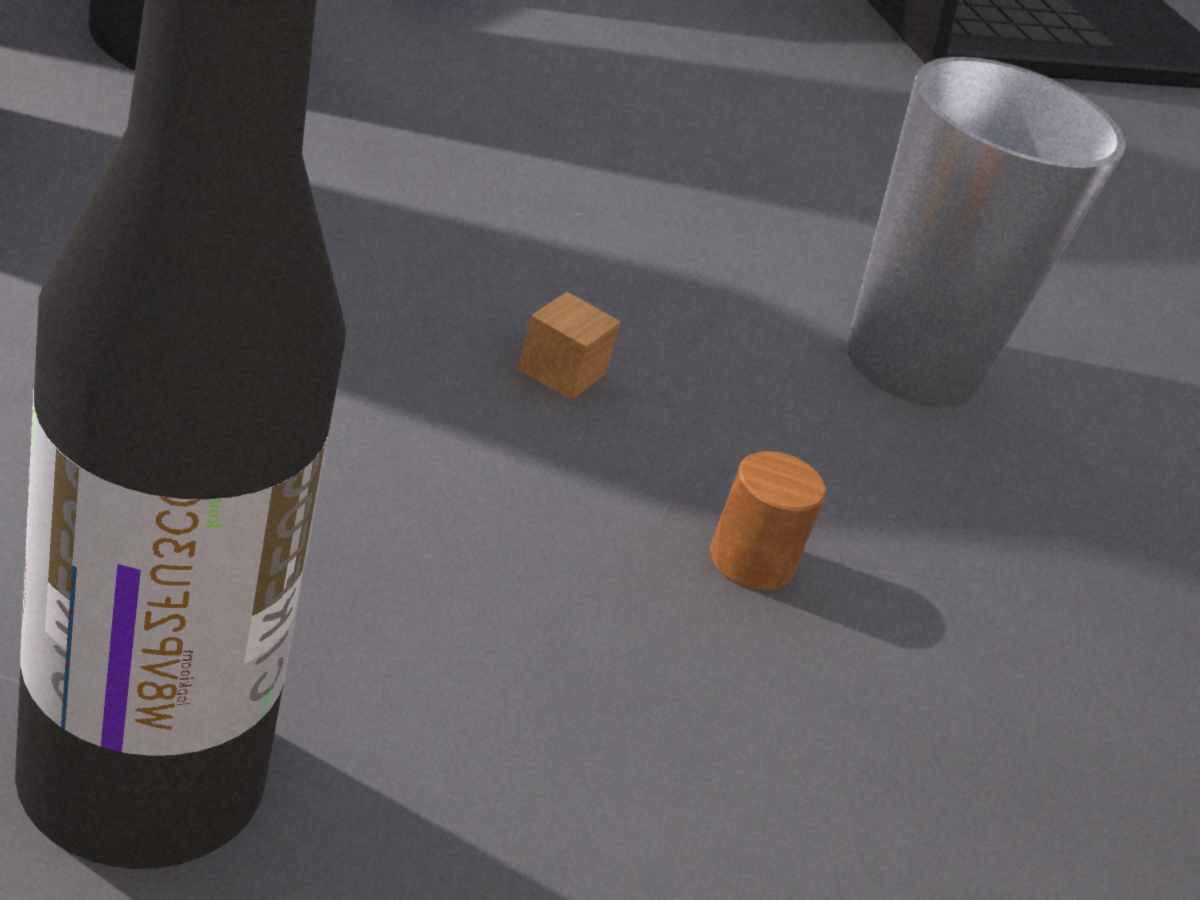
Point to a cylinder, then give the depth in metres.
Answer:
(767, 520), 0.524 metres

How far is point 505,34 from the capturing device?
807 millimetres

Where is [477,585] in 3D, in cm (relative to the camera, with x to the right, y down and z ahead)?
(-3.6, 4.0, 51.3)

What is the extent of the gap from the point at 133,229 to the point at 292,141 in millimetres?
33

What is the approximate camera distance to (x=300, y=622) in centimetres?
48.4

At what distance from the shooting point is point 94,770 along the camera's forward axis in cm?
39.0

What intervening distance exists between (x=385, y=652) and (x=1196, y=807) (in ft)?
0.786

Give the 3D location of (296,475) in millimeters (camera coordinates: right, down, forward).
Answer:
(-61, 5, 355)

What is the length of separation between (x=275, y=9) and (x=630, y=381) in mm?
325

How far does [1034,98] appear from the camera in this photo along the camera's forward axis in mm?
631

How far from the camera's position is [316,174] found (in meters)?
0.671

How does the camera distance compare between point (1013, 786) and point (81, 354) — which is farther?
point (1013, 786)

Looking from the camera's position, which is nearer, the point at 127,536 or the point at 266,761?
the point at 127,536

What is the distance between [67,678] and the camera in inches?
14.81

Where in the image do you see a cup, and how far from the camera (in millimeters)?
(973, 222), 591 millimeters

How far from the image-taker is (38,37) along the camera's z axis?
703 mm

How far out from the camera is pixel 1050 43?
926mm

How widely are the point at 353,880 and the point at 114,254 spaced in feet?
0.571

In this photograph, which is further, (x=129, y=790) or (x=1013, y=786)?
(x=1013, y=786)
